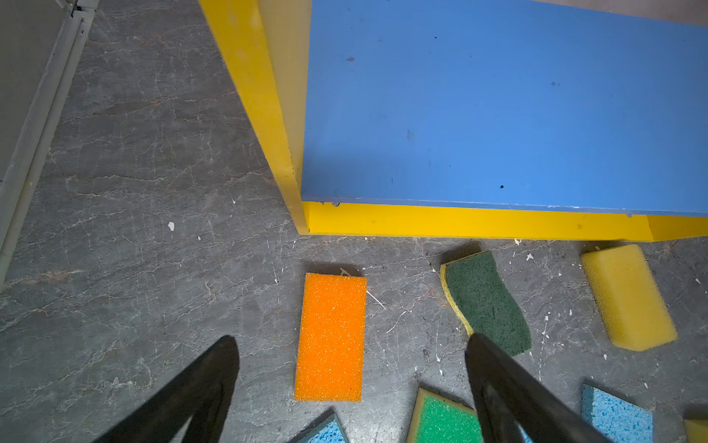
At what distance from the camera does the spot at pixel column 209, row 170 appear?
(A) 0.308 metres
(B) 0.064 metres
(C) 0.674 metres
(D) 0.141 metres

(A) 0.308 metres

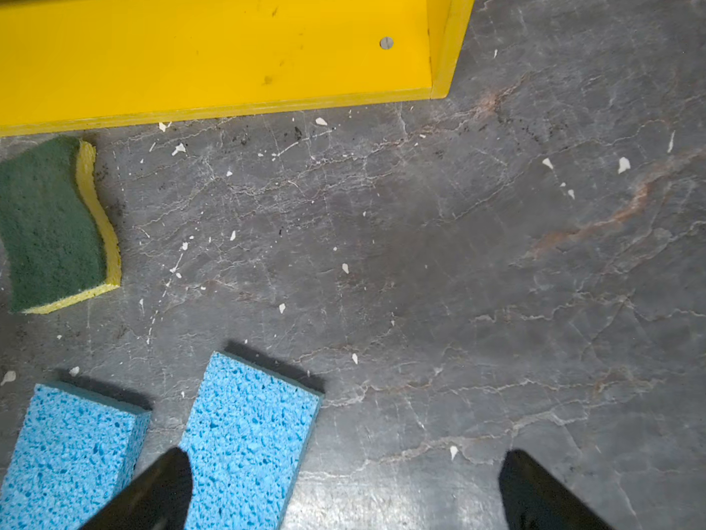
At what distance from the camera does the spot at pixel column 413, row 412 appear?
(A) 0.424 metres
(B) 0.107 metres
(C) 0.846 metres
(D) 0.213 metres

(D) 0.213 metres

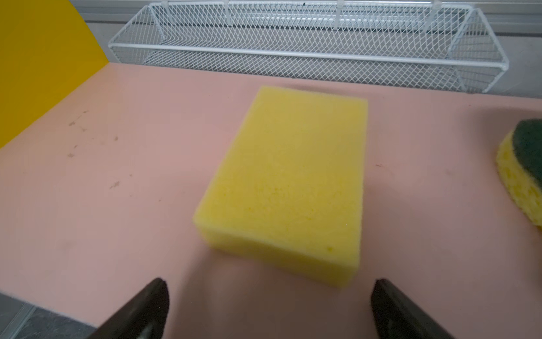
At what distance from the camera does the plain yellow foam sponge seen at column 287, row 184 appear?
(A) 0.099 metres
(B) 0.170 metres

(A) 0.099 metres

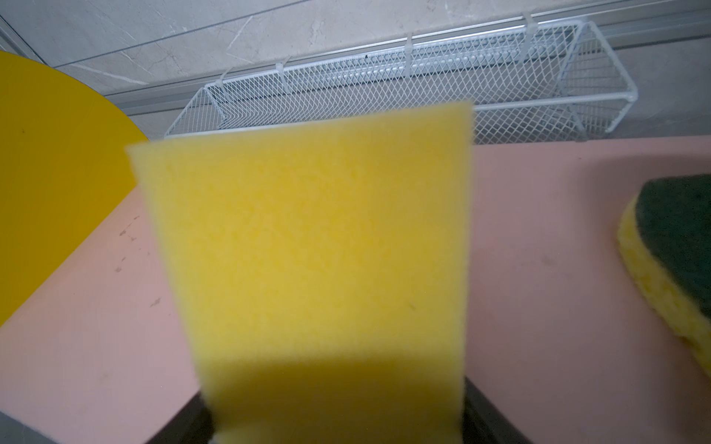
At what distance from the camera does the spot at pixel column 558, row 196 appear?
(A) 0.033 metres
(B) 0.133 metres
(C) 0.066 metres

(B) 0.133 metres

